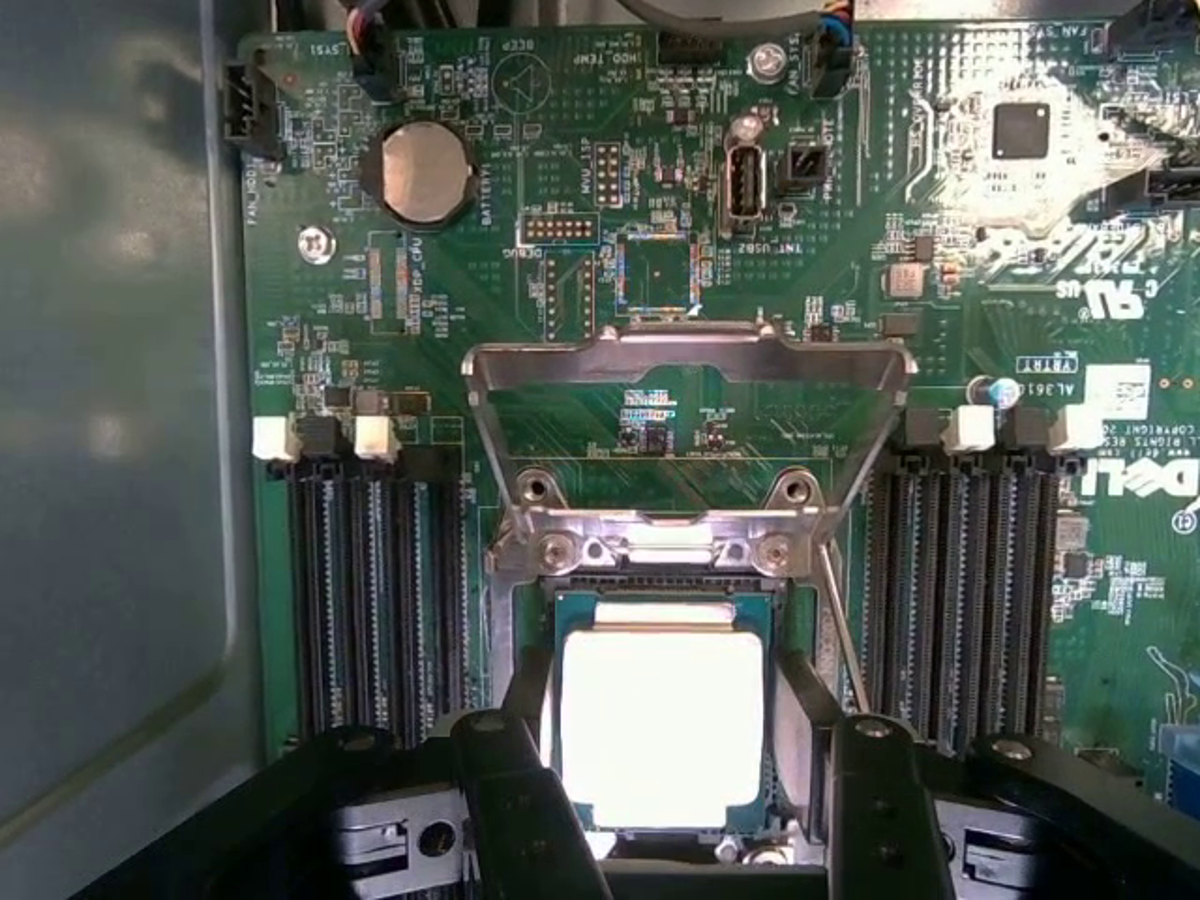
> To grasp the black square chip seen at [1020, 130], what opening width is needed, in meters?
0.011 m
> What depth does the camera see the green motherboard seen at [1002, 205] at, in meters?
0.150 m
